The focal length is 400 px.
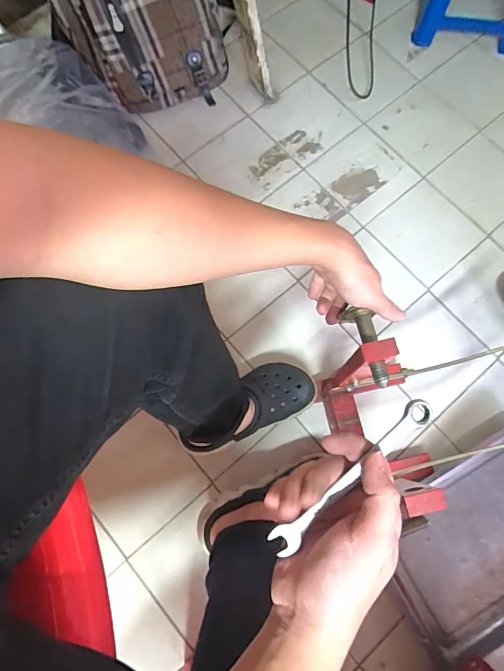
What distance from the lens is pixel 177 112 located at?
973 millimetres

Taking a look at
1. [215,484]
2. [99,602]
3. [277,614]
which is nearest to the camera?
[277,614]

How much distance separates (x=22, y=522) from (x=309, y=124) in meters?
0.93

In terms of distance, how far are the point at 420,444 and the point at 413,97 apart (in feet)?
2.59

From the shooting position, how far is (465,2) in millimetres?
994

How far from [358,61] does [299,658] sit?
1.13 meters

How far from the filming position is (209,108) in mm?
973

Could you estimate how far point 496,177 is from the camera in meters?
0.86

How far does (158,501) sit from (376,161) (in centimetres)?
85.0

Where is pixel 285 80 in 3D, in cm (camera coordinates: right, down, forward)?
(8.5, -59.7, 96.2)

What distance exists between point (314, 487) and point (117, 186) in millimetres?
213

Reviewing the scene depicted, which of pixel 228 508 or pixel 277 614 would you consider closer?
pixel 277 614

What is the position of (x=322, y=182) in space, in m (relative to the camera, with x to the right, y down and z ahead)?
(0.164, -0.341, 0.905)

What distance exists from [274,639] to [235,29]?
120.7 cm

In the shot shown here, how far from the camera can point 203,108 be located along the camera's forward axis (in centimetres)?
97.5

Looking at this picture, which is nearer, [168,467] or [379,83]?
[168,467]

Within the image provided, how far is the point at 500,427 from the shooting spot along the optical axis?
0.72 metres

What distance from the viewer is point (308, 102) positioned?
0.95 m

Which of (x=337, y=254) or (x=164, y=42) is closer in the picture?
(x=337, y=254)

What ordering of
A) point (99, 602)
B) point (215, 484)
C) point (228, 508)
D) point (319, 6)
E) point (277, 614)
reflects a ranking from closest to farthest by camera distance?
point (277, 614)
point (99, 602)
point (228, 508)
point (215, 484)
point (319, 6)

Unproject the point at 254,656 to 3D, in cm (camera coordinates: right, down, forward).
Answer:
(0.2, 18.8, 22.8)

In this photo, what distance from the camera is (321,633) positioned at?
0.21 meters

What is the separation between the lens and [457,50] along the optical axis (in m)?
0.94
